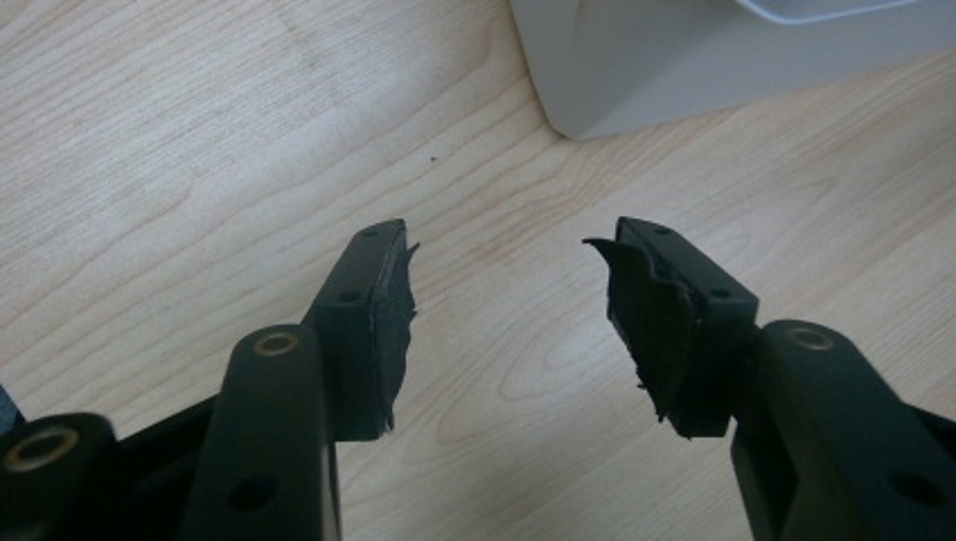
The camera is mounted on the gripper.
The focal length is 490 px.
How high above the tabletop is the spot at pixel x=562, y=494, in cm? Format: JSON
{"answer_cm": 0.0}

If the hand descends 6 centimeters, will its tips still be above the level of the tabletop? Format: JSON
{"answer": true}

